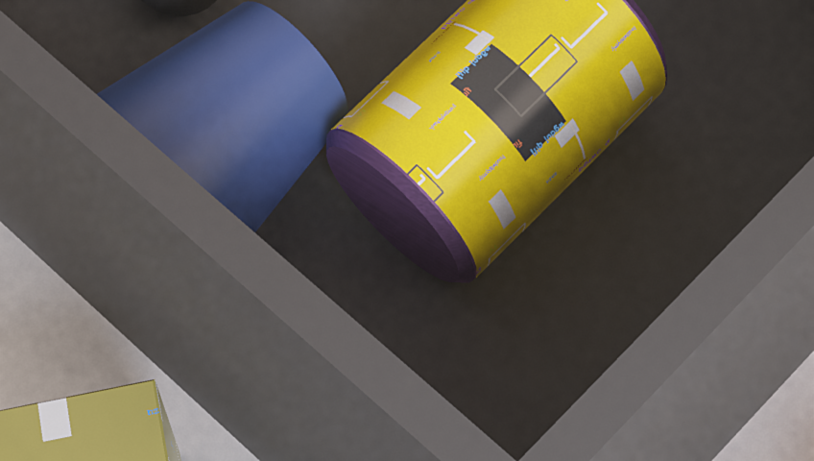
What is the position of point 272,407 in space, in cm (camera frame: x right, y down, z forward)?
(-4.3, 5.7, 65.0)

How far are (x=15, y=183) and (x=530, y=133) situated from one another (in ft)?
0.587

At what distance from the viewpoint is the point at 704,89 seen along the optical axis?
786 mm

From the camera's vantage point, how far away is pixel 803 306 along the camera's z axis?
0.656 metres

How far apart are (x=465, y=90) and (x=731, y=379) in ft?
0.458

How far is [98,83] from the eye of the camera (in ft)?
2.596

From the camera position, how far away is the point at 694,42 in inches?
31.31

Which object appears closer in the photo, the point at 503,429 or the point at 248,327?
the point at 248,327

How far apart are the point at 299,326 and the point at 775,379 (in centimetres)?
22.0

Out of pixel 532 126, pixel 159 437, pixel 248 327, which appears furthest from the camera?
pixel 532 126

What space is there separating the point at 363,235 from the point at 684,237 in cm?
12.1

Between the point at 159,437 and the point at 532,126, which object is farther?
the point at 532,126

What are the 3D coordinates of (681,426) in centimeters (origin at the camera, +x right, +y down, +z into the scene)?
(8.4, 6.0, 62.3)

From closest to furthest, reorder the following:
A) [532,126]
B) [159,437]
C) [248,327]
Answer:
[248,327]
[159,437]
[532,126]

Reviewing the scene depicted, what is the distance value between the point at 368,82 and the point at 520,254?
0.094m

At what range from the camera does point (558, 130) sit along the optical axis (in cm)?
70.6

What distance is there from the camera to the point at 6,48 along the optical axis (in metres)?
0.604

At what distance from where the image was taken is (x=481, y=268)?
2.346 ft

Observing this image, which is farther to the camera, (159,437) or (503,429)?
(503,429)

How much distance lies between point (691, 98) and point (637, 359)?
0.248m

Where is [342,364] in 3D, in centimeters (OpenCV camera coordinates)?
(-1.8, 3.7, 55.7)

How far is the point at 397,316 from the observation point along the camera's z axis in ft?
2.446

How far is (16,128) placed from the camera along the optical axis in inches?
25.12
